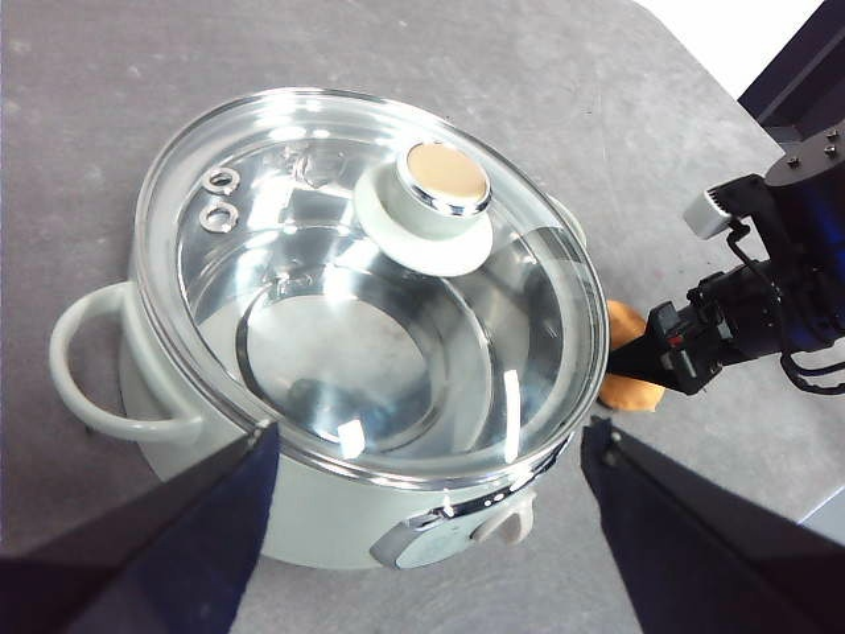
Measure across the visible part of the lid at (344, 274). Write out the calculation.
Real span ≈ 23.0 cm
Opposite edges: (156, 163), (581, 414)
Span in pixels = sqrt((581 - 156)^2 + (414 - 163)^2) = 494 px
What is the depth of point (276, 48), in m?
0.59
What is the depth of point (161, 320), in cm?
23.5
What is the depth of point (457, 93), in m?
0.67
